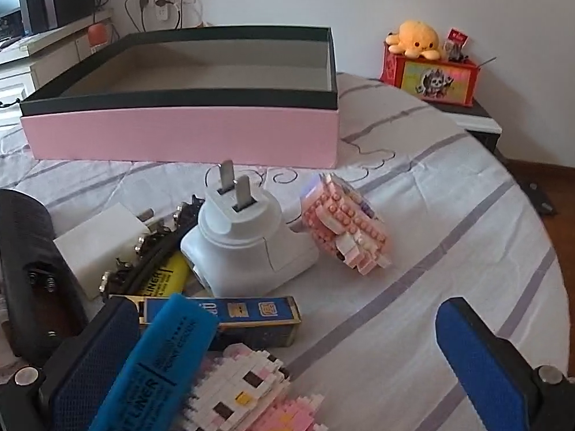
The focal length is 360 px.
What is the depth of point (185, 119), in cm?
24.3
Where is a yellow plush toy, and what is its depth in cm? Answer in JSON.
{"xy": [414, 37], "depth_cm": 103.9}
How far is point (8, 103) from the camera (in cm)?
86.9
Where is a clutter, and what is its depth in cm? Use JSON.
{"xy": [341, 220], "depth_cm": 16.2}
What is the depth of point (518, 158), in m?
1.477
